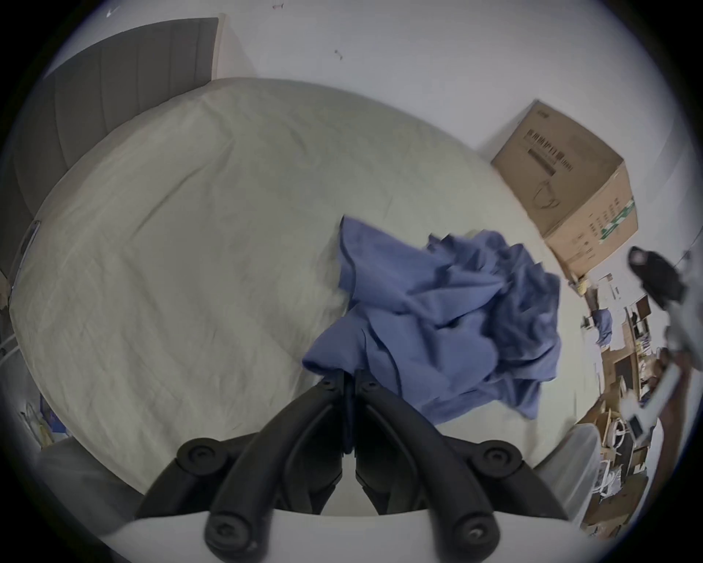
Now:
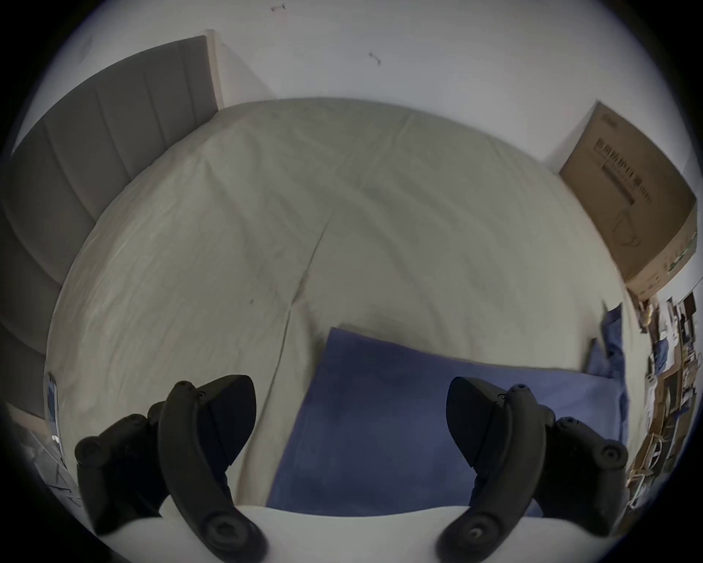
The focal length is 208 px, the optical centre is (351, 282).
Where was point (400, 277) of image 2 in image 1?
[299, 136]
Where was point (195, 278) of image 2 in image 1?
[197, 132]
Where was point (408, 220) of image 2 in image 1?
[315, 126]
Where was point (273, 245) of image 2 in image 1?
[242, 124]
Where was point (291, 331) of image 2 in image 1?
[240, 141]
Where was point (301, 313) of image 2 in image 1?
[247, 138]
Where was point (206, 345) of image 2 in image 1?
[195, 146]
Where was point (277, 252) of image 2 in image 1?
[243, 126]
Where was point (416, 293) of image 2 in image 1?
[305, 141]
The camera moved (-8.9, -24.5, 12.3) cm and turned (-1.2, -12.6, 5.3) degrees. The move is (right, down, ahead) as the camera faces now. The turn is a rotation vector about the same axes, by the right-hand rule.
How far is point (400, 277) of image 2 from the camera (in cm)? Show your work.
Match in image 1: (299, 136)
Lens distortion: too large to triangulate
Estimated depth ≈ 18.1 cm
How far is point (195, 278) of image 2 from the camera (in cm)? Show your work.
Match in image 1: (197, 132)
Lens distortion: too large to triangulate
Estimated depth ≈ 16.5 cm
